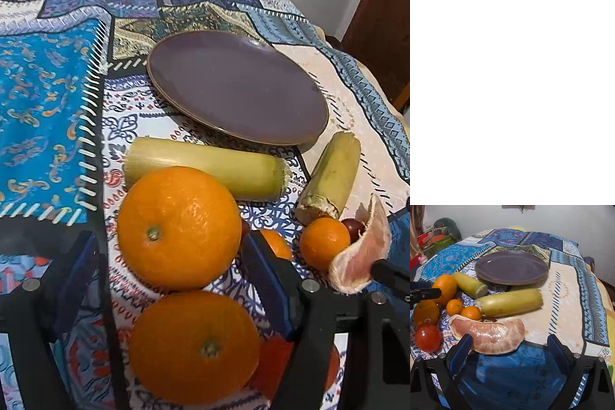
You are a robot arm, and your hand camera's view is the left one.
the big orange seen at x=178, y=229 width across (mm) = 62
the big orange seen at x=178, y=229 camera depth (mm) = 108
